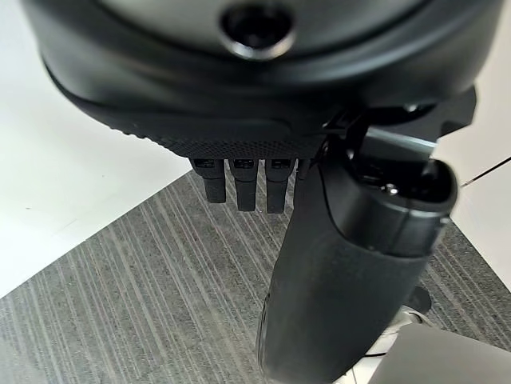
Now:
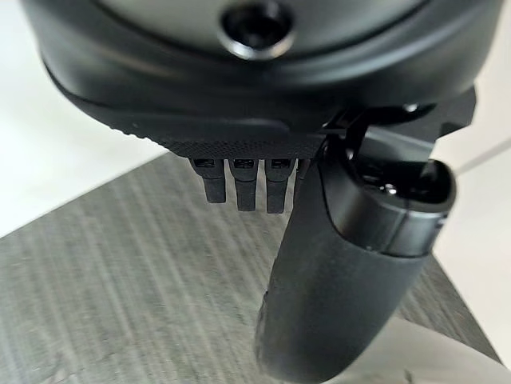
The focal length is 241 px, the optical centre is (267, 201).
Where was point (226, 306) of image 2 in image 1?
[254, 322]
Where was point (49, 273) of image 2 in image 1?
[89, 296]
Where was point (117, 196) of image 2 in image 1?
[145, 219]
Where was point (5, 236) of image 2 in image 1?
[51, 264]
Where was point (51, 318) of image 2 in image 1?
[93, 339]
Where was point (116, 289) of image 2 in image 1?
[150, 308]
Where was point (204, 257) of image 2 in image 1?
[229, 273]
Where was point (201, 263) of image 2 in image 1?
[226, 279]
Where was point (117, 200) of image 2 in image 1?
[145, 223]
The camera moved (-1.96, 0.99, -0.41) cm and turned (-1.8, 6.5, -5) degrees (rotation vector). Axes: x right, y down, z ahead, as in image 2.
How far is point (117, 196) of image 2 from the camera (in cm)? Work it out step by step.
Same point in image 1: (145, 219)
Lens distortion: small
Without the rotation = (145, 219) rotated by (1.8, -6.5, 5) degrees = (108, 200)
Disparity in x = 108 - 117 = -9 px, too small to triangulate
Depth by eye ≈ 59.9 cm
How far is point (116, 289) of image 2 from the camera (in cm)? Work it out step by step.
Same point in image 1: (150, 308)
Lens distortion: small
Without the rotation = (150, 308) rotated by (1.8, -6.5, 5) degrees = (107, 294)
Disparity in x = 107 - 116 = -9 px, too small to triangulate
Depth by eye ≈ 55.7 cm
